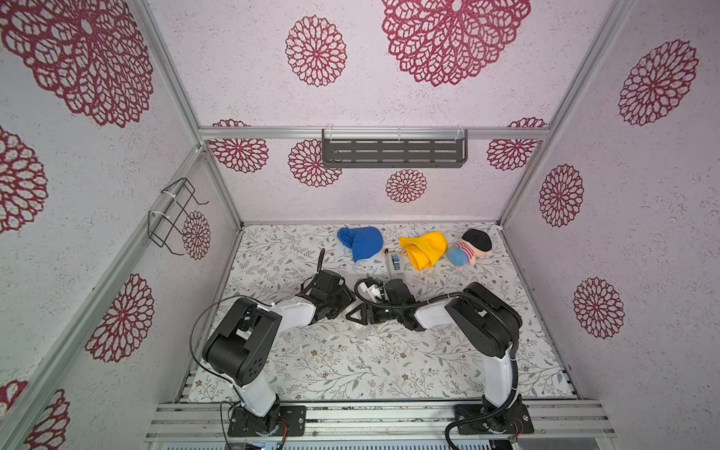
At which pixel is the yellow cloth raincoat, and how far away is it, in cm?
(423, 250), 104.0 cm
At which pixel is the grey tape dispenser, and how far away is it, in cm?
(396, 259), 104.5 cm
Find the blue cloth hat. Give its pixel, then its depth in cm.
(364, 242), 112.6 cm
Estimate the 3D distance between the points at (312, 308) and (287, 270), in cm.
44.4
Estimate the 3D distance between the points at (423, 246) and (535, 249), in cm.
43.3
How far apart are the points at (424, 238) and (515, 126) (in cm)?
49.3
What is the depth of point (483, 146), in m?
1.009
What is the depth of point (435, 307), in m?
0.661
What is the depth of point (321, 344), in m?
0.894
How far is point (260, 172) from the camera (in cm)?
108.2
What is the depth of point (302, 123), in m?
0.938
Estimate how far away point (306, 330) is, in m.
0.926
